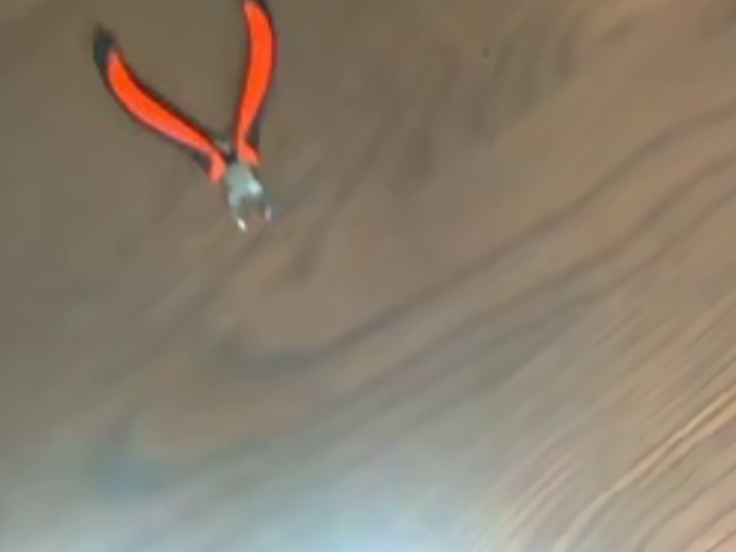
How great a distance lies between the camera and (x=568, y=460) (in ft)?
1.577

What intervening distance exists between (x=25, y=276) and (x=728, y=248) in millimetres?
336

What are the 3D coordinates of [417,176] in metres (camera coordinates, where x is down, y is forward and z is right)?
(-0.048, 0.467, 0.022)

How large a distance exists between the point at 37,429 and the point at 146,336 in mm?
65

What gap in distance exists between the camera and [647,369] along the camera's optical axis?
48.6 cm

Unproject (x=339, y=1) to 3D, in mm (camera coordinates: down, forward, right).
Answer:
(-131, 460, -14)

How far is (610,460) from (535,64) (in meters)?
0.192

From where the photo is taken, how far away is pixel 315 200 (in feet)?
1.508

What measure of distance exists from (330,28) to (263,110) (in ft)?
0.166

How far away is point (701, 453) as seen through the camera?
0.490m

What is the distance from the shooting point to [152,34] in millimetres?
446

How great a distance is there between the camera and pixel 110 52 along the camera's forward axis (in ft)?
1.451

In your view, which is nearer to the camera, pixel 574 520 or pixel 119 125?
pixel 119 125

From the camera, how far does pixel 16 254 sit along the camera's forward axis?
1.441 ft

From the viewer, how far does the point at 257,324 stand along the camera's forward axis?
457mm

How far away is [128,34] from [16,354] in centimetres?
15.7

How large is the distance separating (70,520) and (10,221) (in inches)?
5.50

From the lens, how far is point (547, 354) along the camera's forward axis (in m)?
0.478

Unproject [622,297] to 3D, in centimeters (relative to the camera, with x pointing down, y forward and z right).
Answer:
(0.9, 48.3, 12.1)
